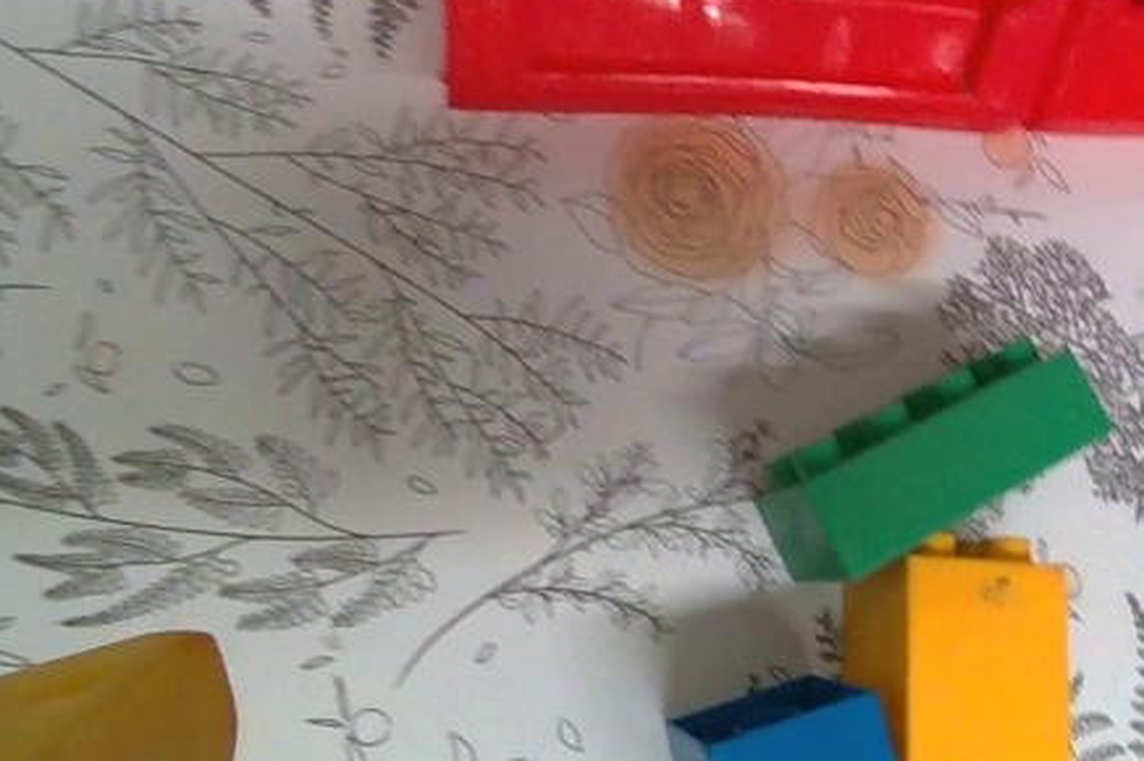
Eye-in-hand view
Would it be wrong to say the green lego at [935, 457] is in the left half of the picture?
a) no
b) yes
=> b)
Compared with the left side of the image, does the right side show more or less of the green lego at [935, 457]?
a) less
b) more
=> b)
